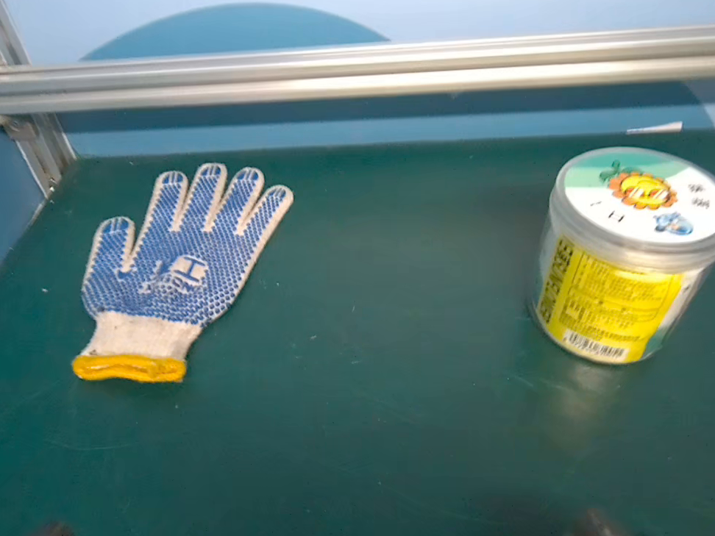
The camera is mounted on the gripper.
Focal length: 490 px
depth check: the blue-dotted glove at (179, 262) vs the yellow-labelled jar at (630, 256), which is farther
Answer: blue-dotted glove
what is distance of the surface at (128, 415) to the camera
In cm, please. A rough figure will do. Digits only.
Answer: 27
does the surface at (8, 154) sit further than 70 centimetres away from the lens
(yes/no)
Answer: No
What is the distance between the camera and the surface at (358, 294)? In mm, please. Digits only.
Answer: 322
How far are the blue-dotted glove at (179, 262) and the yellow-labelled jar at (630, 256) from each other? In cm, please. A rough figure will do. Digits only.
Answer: 27
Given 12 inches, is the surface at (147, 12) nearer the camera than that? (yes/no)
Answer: No
